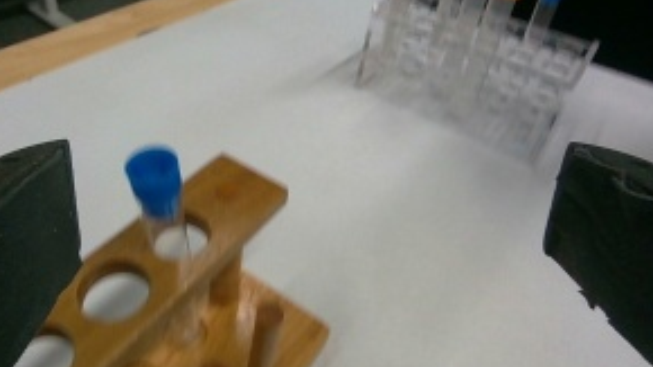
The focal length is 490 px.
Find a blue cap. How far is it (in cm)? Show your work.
Position in the image: (151, 165)
Endpoints: (147, 146), (161, 217)
Size in pixels = sqrt((161 - 147)^2 + (217 - 146)^2) = 72 px
Real size ≈ 2.2 cm
Distance from the camera = focal length * real size / size in pixels = 490 * 2.2 / 72 = 15.0 cm
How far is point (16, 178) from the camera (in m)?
0.070
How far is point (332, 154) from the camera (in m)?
0.351
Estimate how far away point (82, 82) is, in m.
0.396
